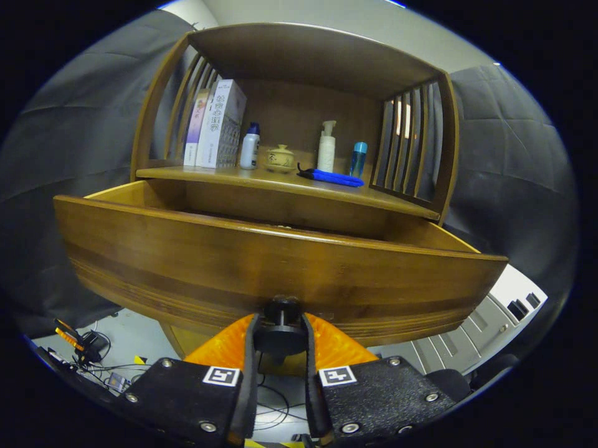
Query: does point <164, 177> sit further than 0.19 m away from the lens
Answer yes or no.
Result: Yes
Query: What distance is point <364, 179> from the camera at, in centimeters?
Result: Approximately 63.5 cm.
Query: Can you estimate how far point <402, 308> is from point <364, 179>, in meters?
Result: Straight line: 0.557 m.
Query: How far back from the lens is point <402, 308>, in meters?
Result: Somewhere near 0.153 m.
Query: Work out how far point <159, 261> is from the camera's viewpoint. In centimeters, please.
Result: 13.0 cm from the camera.
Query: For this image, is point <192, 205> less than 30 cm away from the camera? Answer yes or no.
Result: No
